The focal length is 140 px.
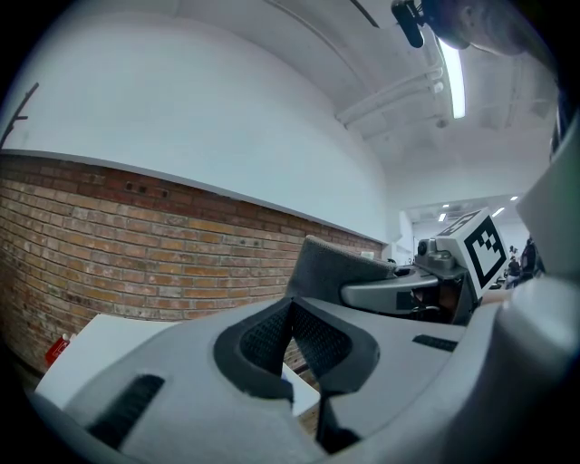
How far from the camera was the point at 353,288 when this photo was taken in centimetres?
12.9

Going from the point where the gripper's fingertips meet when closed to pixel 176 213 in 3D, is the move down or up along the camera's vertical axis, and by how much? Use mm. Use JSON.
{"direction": "up", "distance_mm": 143}

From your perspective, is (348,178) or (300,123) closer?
(300,123)

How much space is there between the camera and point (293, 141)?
0.86m

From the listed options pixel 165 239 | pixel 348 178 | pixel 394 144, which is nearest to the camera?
pixel 165 239

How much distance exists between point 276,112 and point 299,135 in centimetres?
23.5

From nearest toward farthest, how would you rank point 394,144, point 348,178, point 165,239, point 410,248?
point 165,239 → point 348,178 → point 394,144 → point 410,248

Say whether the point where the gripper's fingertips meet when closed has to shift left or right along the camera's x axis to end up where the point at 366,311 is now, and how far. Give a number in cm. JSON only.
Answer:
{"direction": "right", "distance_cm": 7.1}

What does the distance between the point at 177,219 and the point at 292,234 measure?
0.72 m

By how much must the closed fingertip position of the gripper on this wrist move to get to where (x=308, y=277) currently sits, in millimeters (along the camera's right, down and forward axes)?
(14, 1, 48)

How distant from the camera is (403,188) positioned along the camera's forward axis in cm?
219.3

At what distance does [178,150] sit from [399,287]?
0.79m

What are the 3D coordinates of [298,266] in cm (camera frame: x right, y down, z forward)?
(1.1, 4.4, 16.8)

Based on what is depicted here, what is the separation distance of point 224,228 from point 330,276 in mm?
687

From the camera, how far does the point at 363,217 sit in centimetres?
149.3

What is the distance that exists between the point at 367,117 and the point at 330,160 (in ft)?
3.41

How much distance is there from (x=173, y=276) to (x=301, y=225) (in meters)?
0.88

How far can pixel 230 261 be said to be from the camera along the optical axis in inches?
27.89

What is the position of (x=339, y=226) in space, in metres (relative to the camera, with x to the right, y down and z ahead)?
(0.426, -0.050, 1.145)

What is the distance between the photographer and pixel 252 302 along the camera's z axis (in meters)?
0.77

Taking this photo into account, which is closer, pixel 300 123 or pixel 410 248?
pixel 300 123

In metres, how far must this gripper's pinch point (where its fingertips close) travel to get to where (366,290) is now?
0.07

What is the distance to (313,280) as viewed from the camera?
154 mm

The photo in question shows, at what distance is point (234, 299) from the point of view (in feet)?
2.29

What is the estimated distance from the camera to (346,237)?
147.4 centimetres

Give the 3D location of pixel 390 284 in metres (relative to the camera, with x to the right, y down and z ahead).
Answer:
(0.099, 0.052, 0.113)

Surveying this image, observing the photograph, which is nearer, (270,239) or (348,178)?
(270,239)
